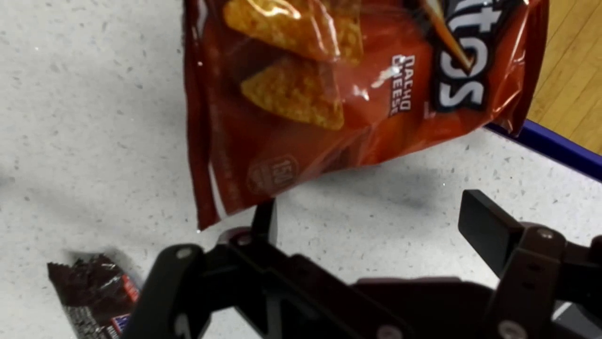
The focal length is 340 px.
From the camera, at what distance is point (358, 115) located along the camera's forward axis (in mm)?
126

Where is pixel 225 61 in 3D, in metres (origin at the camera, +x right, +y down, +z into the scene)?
(-0.026, -0.037, 0.117)

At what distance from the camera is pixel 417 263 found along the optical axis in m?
0.192

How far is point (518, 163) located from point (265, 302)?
0.143 metres

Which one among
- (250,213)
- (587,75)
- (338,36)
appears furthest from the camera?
(587,75)

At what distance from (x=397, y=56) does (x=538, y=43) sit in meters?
0.060

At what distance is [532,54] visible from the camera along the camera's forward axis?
13.7cm

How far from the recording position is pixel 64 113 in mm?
163

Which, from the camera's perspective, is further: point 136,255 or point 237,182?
point 136,255

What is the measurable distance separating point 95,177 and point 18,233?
0.059m

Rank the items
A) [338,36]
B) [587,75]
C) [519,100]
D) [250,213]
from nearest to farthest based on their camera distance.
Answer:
[338,36] → [519,100] → [250,213] → [587,75]

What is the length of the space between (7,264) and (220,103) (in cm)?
17.3

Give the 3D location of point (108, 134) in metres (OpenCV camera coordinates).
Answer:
(-0.094, -0.017, 0.167)

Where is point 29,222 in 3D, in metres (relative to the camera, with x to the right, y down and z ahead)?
(-0.146, 0.029, 0.185)

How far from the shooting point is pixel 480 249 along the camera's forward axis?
14.4 centimetres

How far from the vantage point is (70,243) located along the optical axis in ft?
0.621

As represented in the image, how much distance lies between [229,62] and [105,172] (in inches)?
3.98

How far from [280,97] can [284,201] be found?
0.234 feet

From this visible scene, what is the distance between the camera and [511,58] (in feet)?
0.424

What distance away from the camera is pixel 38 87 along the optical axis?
6.26 inches

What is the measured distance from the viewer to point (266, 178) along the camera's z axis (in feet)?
0.436

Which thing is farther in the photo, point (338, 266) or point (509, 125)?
point (338, 266)

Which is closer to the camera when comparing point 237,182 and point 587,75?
point 237,182
